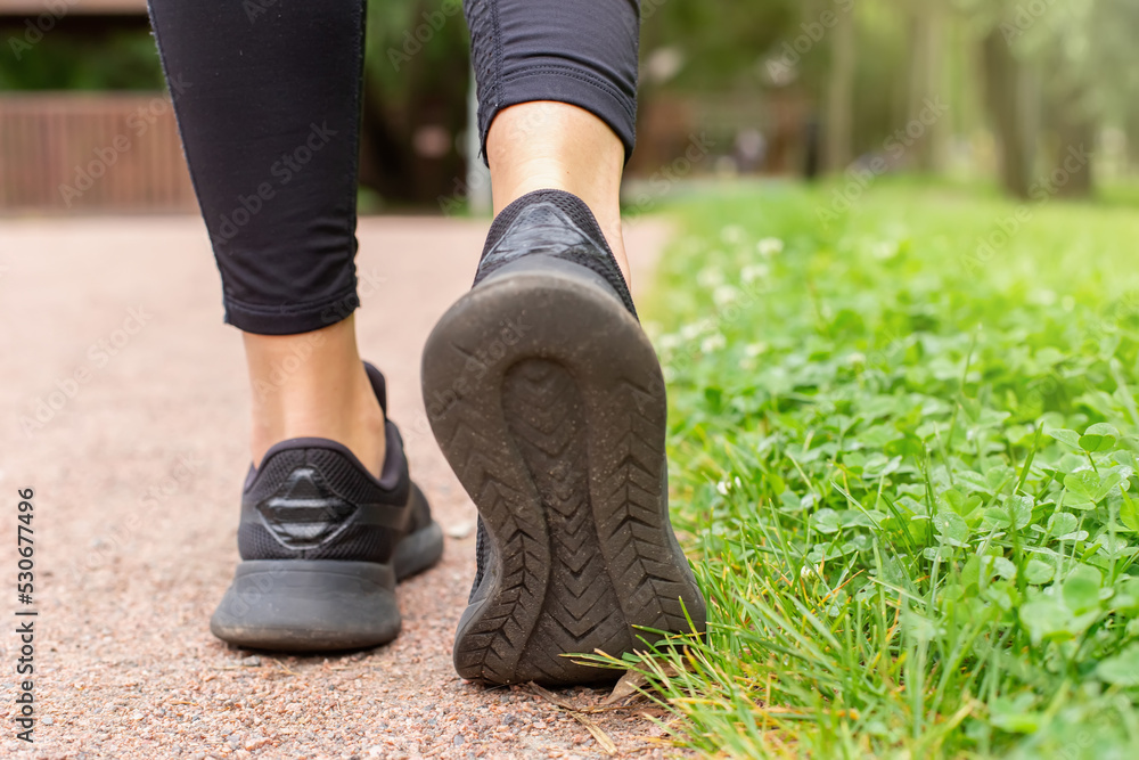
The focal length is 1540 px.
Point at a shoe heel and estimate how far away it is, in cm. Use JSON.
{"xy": [308, 605], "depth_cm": 72.8}
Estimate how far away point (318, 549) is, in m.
0.75
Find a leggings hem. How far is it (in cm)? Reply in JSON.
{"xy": [565, 94], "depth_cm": 67.8}
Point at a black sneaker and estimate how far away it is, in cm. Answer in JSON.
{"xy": [556, 454], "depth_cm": 62.6}
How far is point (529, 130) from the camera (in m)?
0.68
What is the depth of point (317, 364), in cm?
76.0
